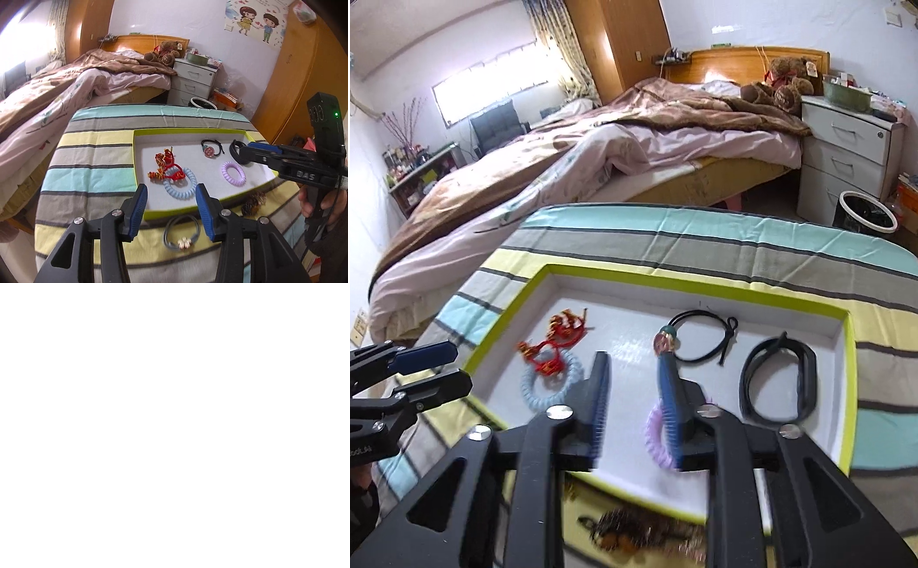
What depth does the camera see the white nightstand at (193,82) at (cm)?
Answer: 110.8 centimetres
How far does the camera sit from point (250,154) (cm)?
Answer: 15.4 centimetres
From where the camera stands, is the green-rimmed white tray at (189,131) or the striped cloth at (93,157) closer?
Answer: the striped cloth
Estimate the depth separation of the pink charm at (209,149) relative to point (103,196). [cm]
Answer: 9.3 centimetres
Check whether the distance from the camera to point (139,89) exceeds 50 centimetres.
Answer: yes
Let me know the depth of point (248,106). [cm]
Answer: 142.1 centimetres
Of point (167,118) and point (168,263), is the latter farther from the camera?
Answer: no
